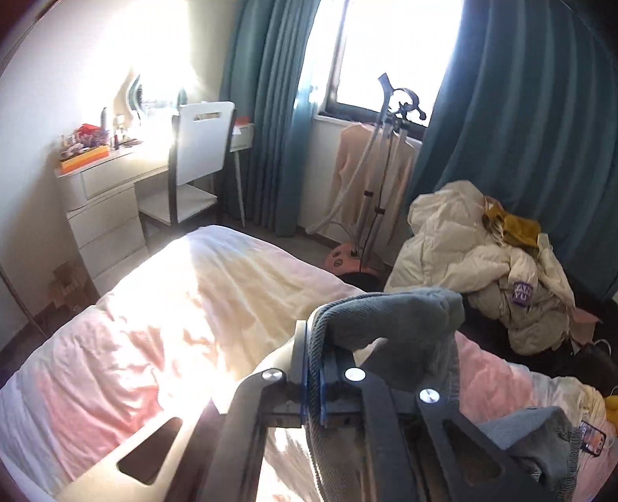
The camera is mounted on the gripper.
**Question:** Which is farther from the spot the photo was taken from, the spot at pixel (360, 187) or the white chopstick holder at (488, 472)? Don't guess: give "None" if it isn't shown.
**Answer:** None

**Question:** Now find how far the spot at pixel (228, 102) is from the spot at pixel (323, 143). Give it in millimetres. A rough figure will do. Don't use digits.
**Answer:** Six hundred forty-four millimetres.

